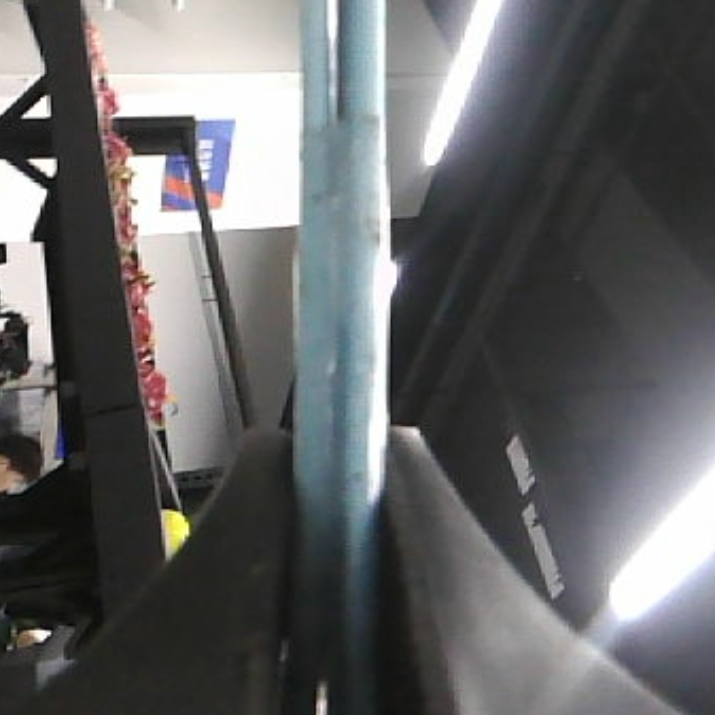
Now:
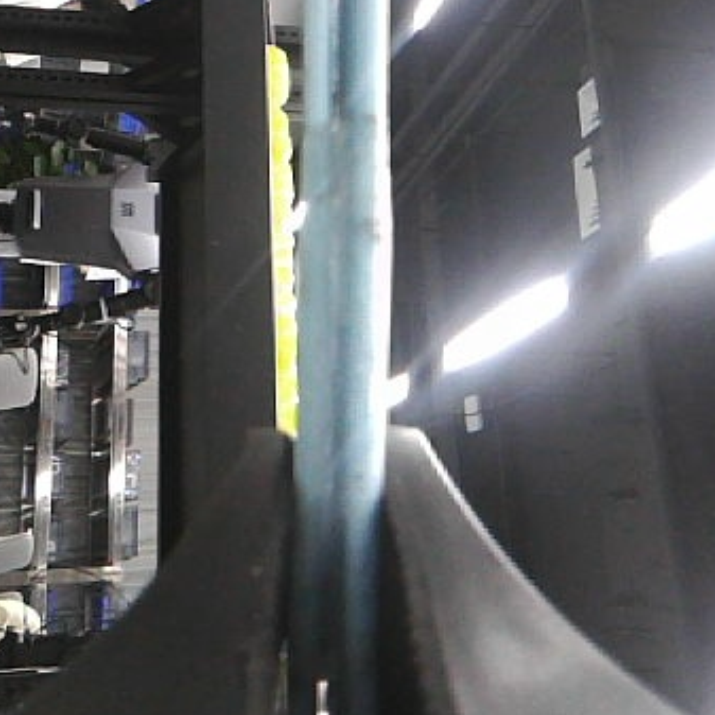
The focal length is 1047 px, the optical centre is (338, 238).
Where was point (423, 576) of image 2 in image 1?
on the gripper
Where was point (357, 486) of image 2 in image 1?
moved
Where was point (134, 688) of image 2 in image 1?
on the gripper
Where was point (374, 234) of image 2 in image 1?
moved
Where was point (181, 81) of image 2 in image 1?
[84, 555]
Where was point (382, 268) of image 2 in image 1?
moved
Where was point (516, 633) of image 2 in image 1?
on the gripper
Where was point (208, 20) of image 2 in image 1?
[99, 498]
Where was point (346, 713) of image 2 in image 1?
on the gripper
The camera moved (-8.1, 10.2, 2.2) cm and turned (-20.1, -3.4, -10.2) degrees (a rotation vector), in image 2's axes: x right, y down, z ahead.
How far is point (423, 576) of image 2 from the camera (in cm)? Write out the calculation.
Match in image 1: it moves with the camera, so can't triangulate
Depth by eye ≈ 9.0 cm
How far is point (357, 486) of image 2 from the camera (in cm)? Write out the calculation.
Match in image 1: it moved, so can't triangulate
Depth by eye ≈ 10.4 cm
